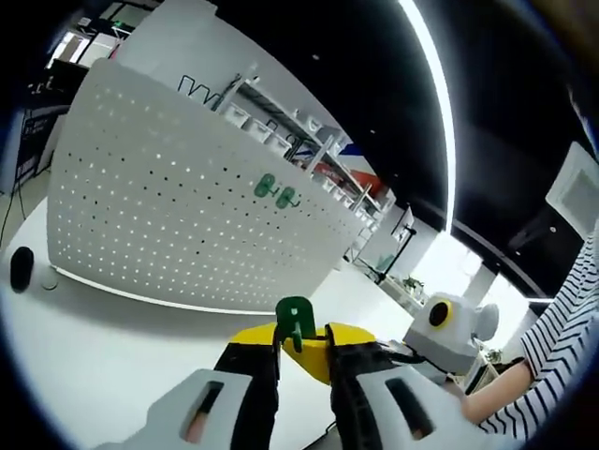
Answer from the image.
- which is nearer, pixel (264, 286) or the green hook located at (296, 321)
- the green hook located at (296, 321)
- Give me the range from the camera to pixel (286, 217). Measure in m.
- 0.393 meters
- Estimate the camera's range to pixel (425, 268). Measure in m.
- 4.583 meters
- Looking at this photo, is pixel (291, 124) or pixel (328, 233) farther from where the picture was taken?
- pixel (291, 124)
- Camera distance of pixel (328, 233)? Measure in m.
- 0.495 meters
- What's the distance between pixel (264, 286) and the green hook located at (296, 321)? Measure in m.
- 0.366 meters
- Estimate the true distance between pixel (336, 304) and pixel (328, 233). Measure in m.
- 0.542 meters
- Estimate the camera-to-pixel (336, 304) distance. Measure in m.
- 0.902 meters
